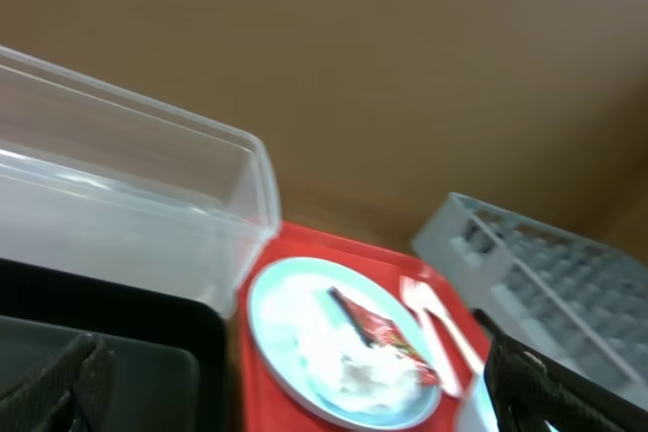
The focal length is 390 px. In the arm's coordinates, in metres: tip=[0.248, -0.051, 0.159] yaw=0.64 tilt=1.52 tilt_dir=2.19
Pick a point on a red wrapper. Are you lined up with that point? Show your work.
Red wrapper: pixel (377, 329)
Spot straight below the gripper: below the picture
Error right in the picture ≈ 0.153 m
Error up in the picture ≈ 0.207 m
Picture right, in the arm's axes = (cos(yaw), sin(yaw)) = (cos(0.64), sin(0.64)) = (0.802, 0.597)
Picture up, in the arm's axes = (-sin(yaw), cos(yaw)) = (-0.597, 0.802)
Move = error right * picture right + error up * picture up = 0.153 * (0.802, 0.597) + 0.207 * (-0.597, 0.802) = (-0.001, 0.257) m
Goal = tip + move = (0.248, -0.051) + (-0.001, 0.257) = (0.247, 0.206) m
Length of the move = sqrt((-0.001)^2 + 0.257^2) = 0.257 m
Lined up (within 0.02 m)? 0.257 >= 0.02, so no
